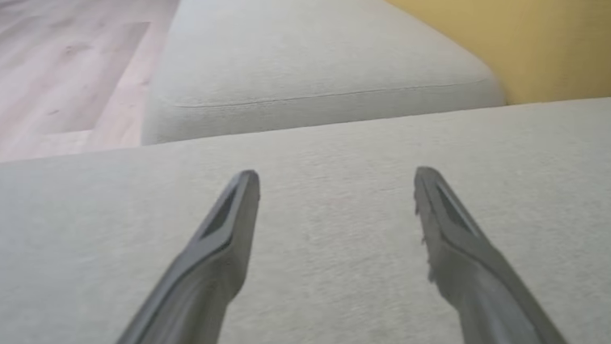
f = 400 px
| pixel (535, 44) distance from viewpoint (centimetres) | 57.9 |
| est. distance pixel (263, 237) to pixel (100, 104) (centimetres) | 125.2 |
| measured depth of pixel (2, 332) (centimetres) | 20.9 |
| distance from camera to pixel (605, 17) (centimetres) | 49.7 |
| pixel (100, 104) observed depth (centimetres) | 130.1 |
| farther from camera (pixel (592, 81) vs pixel (507, 173)) | pixel (592, 81) |
